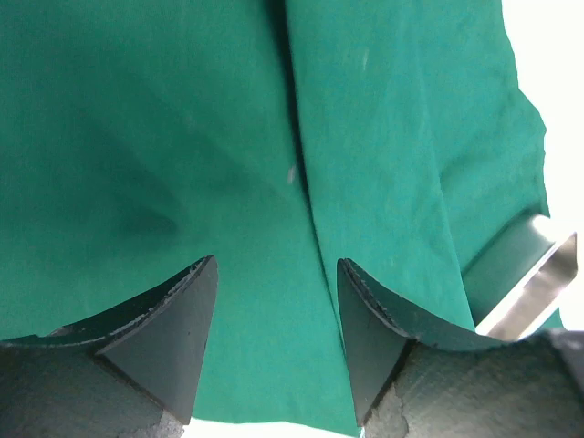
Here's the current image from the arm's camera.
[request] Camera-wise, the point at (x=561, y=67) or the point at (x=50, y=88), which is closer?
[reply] Pretty sure it's the point at (x=50, y=88).
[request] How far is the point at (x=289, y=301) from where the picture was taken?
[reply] I'd say 21.8 cm.
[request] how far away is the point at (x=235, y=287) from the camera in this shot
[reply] Roughly 18.8 cm.
